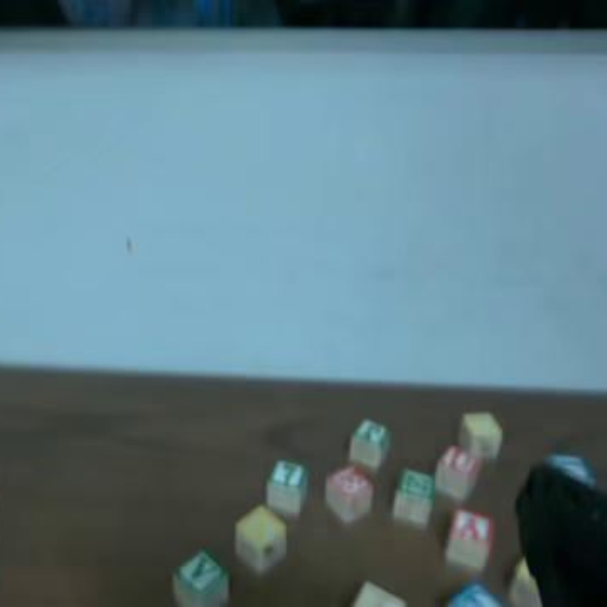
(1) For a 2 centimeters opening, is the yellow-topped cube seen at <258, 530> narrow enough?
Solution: no
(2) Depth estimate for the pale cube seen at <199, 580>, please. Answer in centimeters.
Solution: 39.8 centimeters
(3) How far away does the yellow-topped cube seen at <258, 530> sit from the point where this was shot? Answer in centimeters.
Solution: 43.8 centimeters
